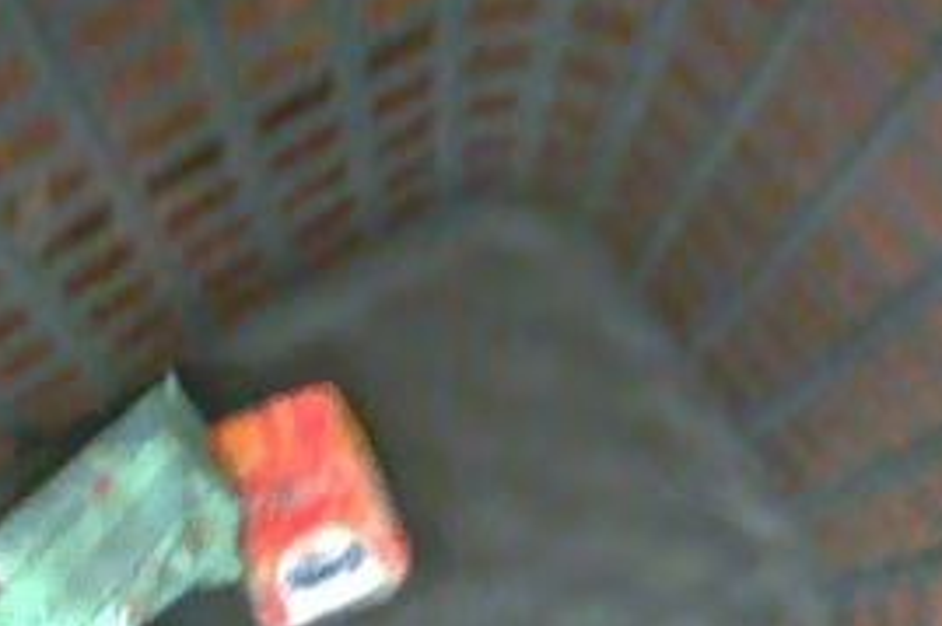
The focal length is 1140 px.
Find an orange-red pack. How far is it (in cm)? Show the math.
Location: (323, 540)
Endpoints: (268, 405), (341, 609)
Apparent size = √((341 − 268)² + (609 − 405)²) = 217 px
Real size ≈ 7.4 cm
Distance from the camera = focal length × real size / apparent size = 1140 × 7.4 / 217 = 38.9 cm
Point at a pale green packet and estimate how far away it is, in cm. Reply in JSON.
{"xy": [113, 540], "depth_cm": 37.3}
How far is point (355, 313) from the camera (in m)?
0.422
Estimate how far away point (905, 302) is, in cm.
29.8
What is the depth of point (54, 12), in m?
0.233
